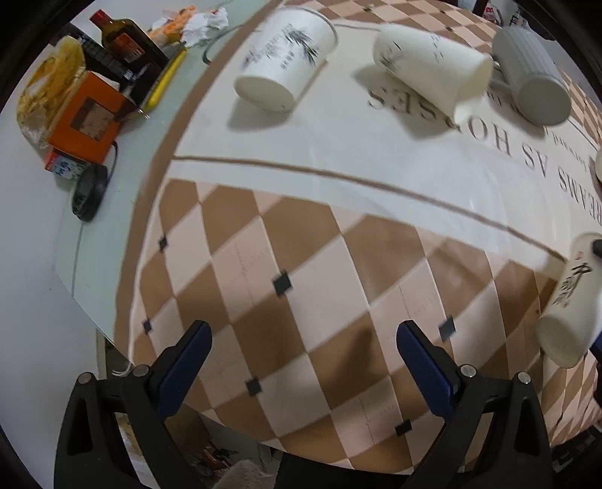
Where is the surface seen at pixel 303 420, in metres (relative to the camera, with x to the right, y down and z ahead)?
(0.000, 0.117, 0.132)

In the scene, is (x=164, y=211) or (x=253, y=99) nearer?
(x=253, y=99)

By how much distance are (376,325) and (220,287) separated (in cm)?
10.8

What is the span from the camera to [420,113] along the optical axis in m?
0.14

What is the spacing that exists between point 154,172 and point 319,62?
183mm

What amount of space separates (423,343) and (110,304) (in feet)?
0.93

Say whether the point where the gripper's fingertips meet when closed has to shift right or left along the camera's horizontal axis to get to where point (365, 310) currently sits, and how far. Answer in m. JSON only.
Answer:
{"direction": "right", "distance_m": 0.038}

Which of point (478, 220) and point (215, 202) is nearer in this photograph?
point (478, 220)

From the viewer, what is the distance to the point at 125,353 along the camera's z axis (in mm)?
173

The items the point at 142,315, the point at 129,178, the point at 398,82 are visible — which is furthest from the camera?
the point at 129,178

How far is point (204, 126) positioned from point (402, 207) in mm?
186

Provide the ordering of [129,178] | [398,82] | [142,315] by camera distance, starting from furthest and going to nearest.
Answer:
[129,178], [142,315], [398,82]

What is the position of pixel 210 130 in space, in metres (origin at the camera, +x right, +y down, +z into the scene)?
(-0.085, -0.114, 0.177)

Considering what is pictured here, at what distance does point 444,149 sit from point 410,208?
0.06 metres

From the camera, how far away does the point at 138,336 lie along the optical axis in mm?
170

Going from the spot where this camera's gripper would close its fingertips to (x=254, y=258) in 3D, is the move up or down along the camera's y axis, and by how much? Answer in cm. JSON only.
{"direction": "up", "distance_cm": 3.3}

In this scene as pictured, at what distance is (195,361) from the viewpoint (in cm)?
8.9

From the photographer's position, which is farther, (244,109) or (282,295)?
(244,109)

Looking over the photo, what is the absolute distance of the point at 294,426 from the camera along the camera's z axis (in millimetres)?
133

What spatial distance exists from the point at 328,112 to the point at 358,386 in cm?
19.8

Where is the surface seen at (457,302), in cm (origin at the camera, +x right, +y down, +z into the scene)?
(9.9, 3.1, 12.1)

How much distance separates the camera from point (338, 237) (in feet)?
0.47

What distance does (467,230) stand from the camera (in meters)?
0.12

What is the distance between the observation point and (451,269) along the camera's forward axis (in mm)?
125

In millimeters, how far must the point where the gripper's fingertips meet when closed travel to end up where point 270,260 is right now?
43

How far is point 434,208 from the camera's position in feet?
0.43

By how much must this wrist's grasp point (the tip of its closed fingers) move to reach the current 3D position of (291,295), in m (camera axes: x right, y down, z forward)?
(-0.007, -0.009, 0.014)
